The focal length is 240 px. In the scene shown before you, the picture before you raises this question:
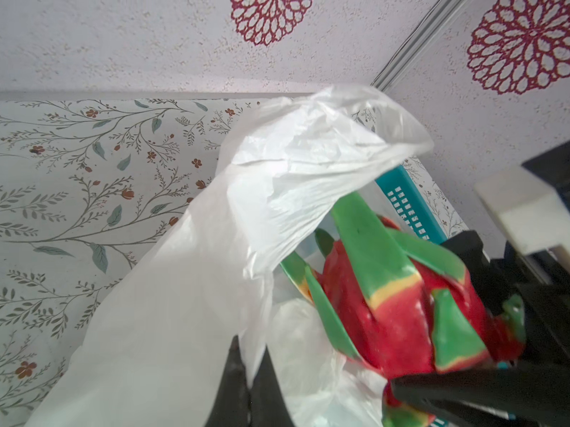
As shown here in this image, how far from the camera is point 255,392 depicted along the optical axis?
69 mm

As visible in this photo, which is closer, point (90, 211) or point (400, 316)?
point (400, 316)

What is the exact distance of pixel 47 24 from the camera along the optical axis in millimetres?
276

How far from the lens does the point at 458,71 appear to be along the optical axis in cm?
66.1

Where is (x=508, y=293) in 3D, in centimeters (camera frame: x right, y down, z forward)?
(14.2, 4.8, 17.7)

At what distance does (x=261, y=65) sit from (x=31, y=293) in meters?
0.535

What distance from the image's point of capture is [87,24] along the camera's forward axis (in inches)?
11.83

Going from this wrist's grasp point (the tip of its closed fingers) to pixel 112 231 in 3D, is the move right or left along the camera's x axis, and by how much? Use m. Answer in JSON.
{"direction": "left", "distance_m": 0.209}

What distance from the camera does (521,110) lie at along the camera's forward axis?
0.600 m

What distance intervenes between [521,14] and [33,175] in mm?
921

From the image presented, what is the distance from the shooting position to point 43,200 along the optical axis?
0.257 metres

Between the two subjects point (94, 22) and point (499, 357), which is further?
point (94, 22)

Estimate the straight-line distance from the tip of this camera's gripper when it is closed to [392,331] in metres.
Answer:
0.090

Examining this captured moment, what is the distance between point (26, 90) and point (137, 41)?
18.4 centimetres

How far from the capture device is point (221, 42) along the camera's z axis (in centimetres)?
43.0

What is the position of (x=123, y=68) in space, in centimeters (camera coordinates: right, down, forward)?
(-27.5, -23.3, 37.1)

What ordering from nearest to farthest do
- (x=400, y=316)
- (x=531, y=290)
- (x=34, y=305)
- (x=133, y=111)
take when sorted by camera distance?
(x=400, y=316) < (x=531, y=290) < (x=34, y=305) < (x=133, y=111)

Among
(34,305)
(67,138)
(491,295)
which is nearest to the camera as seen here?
(491,295)

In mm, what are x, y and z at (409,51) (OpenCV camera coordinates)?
(333, -415, 704)

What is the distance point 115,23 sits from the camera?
318 millimetres

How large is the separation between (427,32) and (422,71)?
8.4 cm

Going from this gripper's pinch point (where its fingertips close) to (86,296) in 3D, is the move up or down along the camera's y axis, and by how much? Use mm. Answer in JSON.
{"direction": "down", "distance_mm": 38}

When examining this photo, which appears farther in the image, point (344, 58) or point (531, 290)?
point (344, 58)

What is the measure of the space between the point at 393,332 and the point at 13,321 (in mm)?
340

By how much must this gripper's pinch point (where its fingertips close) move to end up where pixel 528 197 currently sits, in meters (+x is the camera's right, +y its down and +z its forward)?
(0.118, -0.057, 0.026)

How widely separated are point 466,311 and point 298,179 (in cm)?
12.0

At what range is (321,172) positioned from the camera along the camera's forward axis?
0.127 metres
